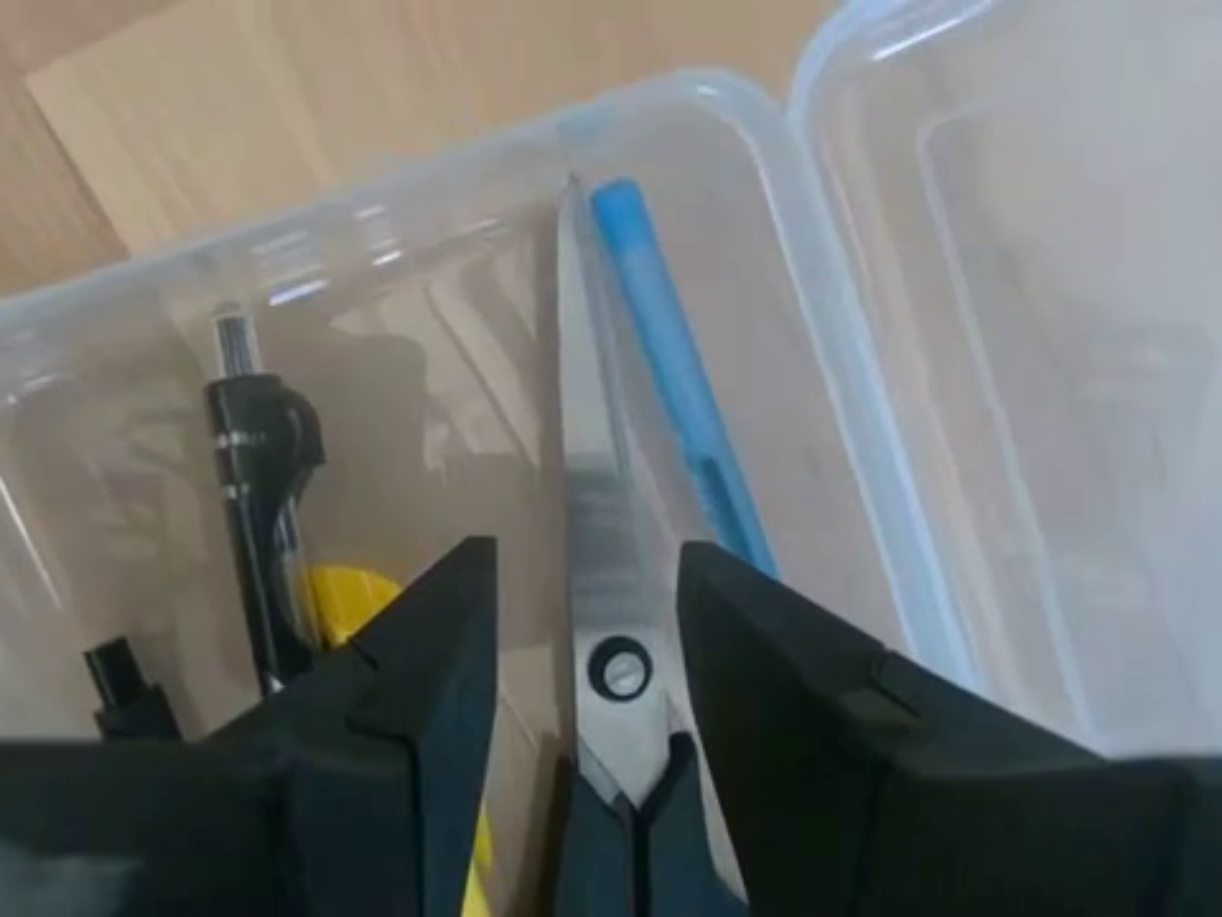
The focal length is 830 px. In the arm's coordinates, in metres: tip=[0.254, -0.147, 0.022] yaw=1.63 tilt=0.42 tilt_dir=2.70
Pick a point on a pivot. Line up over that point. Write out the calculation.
Pivot: at (617, 668)
Going straight down, the gripper lands at: (535, 570)
Error right in the picture ≈ 0.014 m
Error up in the picture ≈ -0.017 m
Picture right, in the arm's axes = (cos(yaw), sin(yaw)) = (cos(1.63), sin(1.63)) = (-0.059, 0.998)
Picture up, in the arm's axes = (-sin(yaw), cos(yaw)) = (-0.998, -0.059)
Move = error right × picture right + error up × picture up = 0.014 × (-0.059, 0.998) + (-0.017) × (-0.998, -0.059) = (0.016, 0.015) m
Target = tip + move = (0.254, -0.147) + (0.016, 0.015) = (0.270, -0.132) m
Length of the move = √(0.016² + 0.015²) = 0.022 m
Lined up to begin with (within 0.02 m)? 0.022 ≥ 0.02, so no
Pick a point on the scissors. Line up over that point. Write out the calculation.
Scissors: at (596, 538)
Going straight down, the gripper lands at: (535, 570)
Error right in the picture ≈ 0.010 m
Error up in the picture ≈ 0.005 m
Picture right, in the arm's axes = (cos(yaw), sin(yaw)) = (cos(1.63), sin(1.63)) = (-0.059, 0.998)
Picture up, in the arm's axes = (-sin(yaw), cos(yaw)) = (-0.998, -0.059)
Move = error right × picture right + error up × picture up = 0.010 × (-0.059, 0.998) + 0.005 × (-0.998, -0.059) = (-0.006, 0.010) m
Target = tip + move = (0.254, -0.147) + (-0.006, 0.010) = (0.248, -0.137) m
Length of the move = √((-0.006)² + 0.010²) = 0.012 m
Lined up to begin with (within 0.02 m)? 0.012 < 0.02, so yes
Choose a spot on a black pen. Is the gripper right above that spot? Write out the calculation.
Black pen: at (255, 513)
Going straight down, the gripper lands at: (535, 570)
Error right in the picture ≈ -0.045 m
Error up in the picture ≈ 0.011 m
Picture right, in the arm's axes = (cos(yaw), sin(yaw)) = (cos(1.63), sin(1.63)) = (-0.059, 0.998)
Picture up, in the arm's axes = (-sin(yaw), cos(yaw)) = (-0.998, -0.059)
Move = error right × picture right + error up × picture up = -0.045 × (-0.059, 0.998) + 0.011 × (-0.998, -0.059) = (-0.008, -0.046) m
Target = tip + move = (0.254, -0.147) + (-0.008, -0.046) = (0.246, -0.193) m
Length of the move = √((-0.008)² + (-0.046)²) = 0.047 m
Lined up (within 0.02 m)? 0.047 ≥ 0.02, so no
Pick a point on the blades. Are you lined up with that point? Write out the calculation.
Blades: at (579, 383)
Going straight down, the gripper lands at: (535, 570)
Error right in the picture ≈ 0.007 m
Error up in the picture ≈ 0.032 m
Picture right, in the arm's axes = (cos(yaw), sin(yaw)) = (cos(1.63), sin(1.63)) = (-0.059, 0.998)
Picture up, in the arm's axes = (-sin(yaw), cos(yaw)) = (-0.998, -0.059)
Move = error right × picture right + error up × picture up = 0.007 × (-0.059, 0.998) + 0.032 × (-0.998, -0.059) = (-0.032, 0.005) m
Target = tip + move = (0.254, -0.147) + (-0.032, 0.005) = (0.222, -0.142) m
Length of the move = √((-0.032)² + 0.005²) = 0.032 m
Lined up (within 0.02 m)? 0.032 ≥ 0.02, so no
